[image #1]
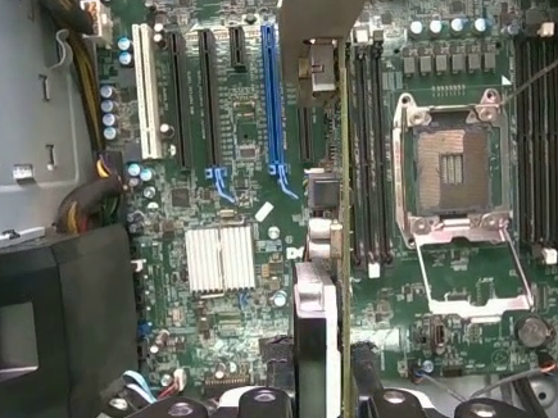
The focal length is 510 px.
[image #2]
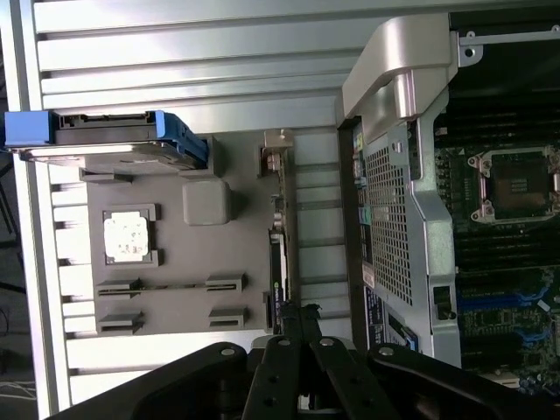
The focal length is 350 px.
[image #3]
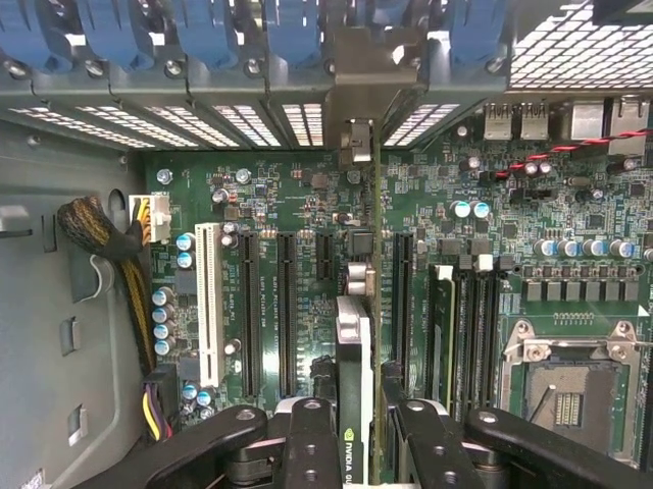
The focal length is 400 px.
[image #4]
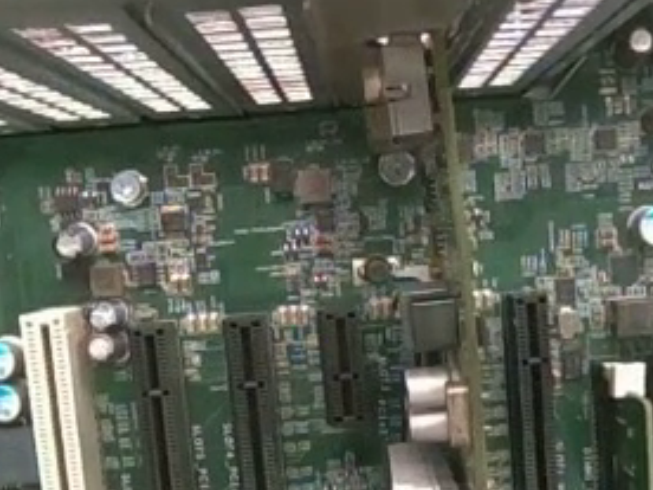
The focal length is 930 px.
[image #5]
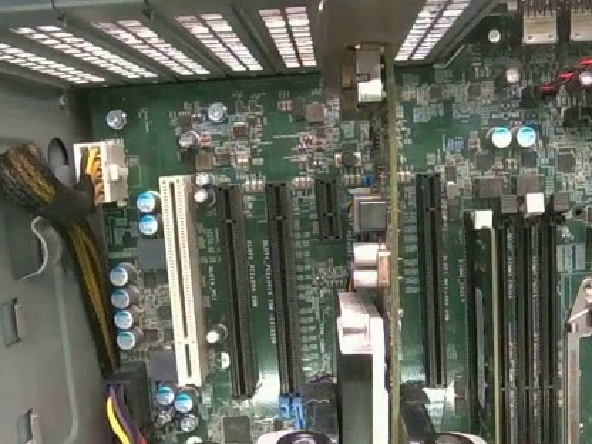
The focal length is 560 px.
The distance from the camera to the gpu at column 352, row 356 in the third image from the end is 0.130 meters.
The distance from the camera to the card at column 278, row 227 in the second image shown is 0.296 meters.
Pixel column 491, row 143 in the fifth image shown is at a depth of 0.225 meters.
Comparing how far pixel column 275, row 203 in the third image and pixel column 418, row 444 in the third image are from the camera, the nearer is pixel column 418, row 444 in the third image.
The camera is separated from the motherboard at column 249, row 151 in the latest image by 0.233 meters.
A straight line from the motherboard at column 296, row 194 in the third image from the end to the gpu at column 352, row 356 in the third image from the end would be 0.108 meters long.
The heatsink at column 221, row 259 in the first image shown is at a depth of 0.342 meters.
